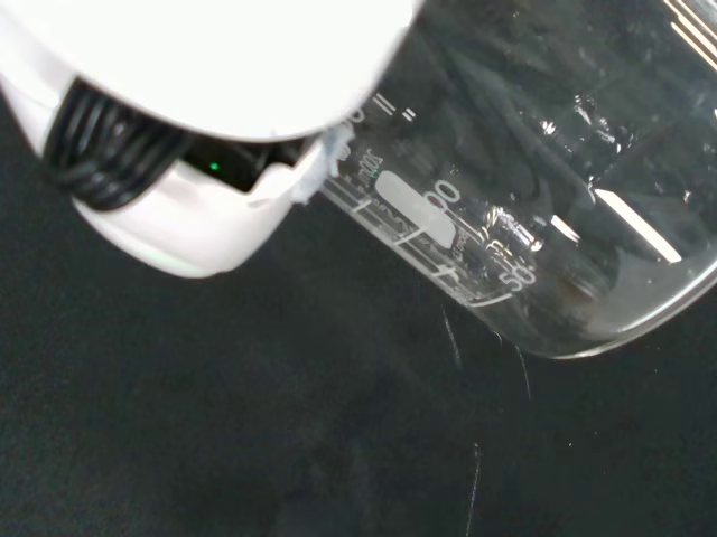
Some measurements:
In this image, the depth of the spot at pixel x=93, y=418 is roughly 24.0 centimeters.
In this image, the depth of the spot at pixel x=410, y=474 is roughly 28.9 centimeters.
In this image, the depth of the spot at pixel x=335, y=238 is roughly 26.9 centimeters.
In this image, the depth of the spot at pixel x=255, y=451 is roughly 26.3 centimeters.
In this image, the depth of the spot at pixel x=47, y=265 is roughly 23.2 centimeters.
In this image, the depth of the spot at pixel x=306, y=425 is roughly 27.0 centimeters.
